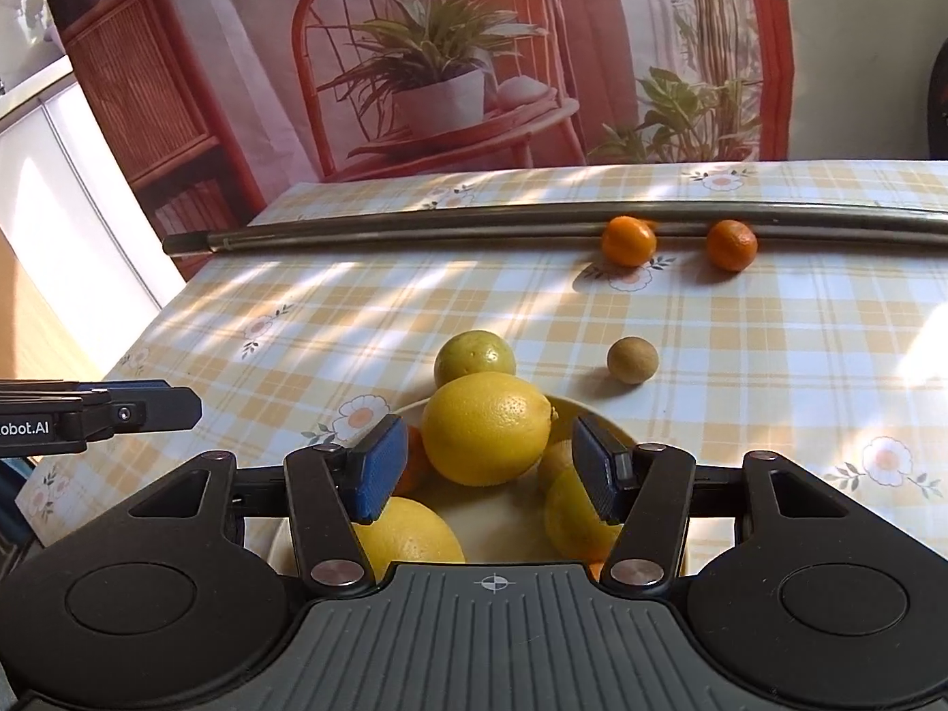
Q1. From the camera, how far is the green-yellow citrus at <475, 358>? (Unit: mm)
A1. About 281 millimeters from the camera.

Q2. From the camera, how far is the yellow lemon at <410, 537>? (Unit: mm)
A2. About 185 millimeters from the camera.

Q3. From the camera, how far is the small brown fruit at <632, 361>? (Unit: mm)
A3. About 272 millimeters from the camera.

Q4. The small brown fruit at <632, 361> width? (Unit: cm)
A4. 3.0 centimeters

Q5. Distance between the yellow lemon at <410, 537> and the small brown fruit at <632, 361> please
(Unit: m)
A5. Around 0.153 meters.

